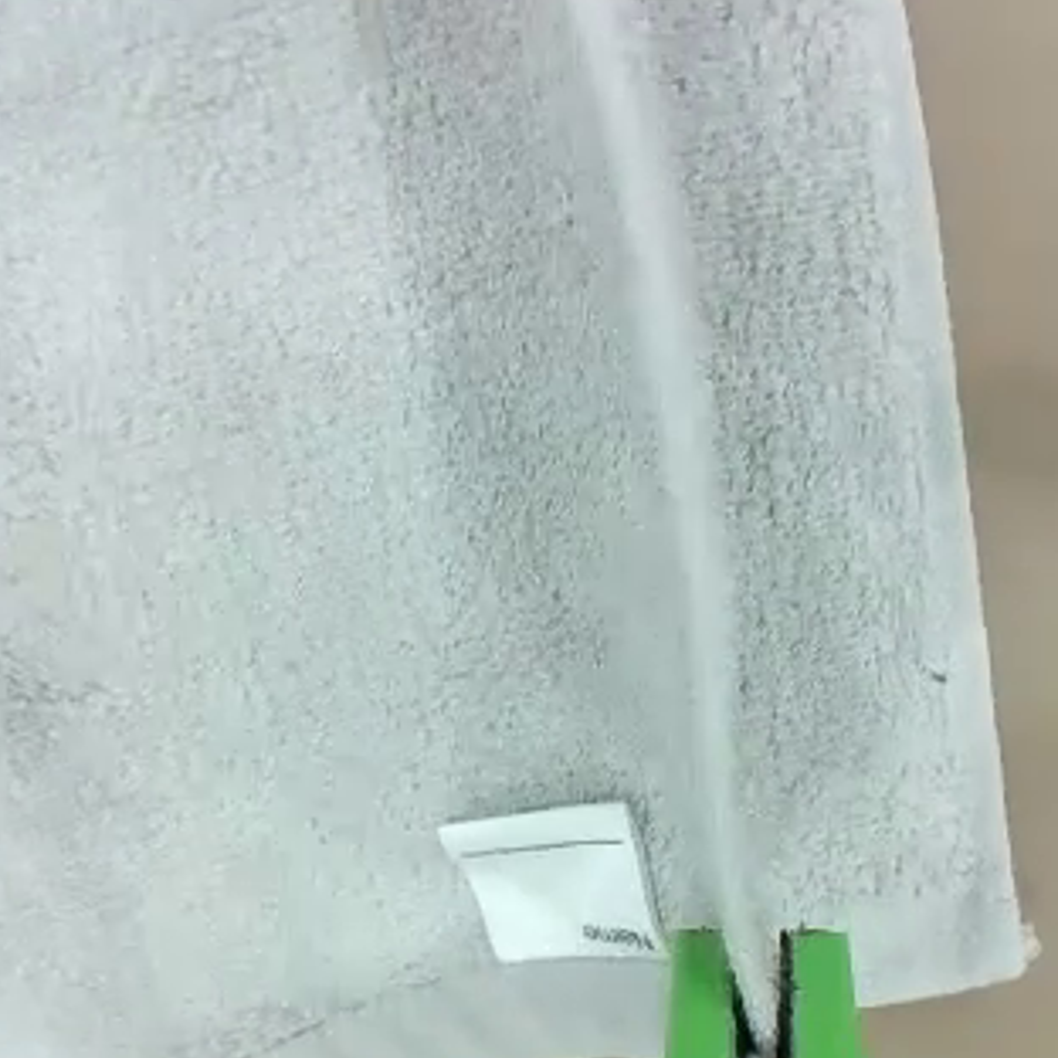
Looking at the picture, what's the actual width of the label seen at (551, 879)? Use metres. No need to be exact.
Approximately 0.03m

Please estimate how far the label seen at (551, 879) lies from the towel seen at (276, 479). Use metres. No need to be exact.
Approximately 0.07m

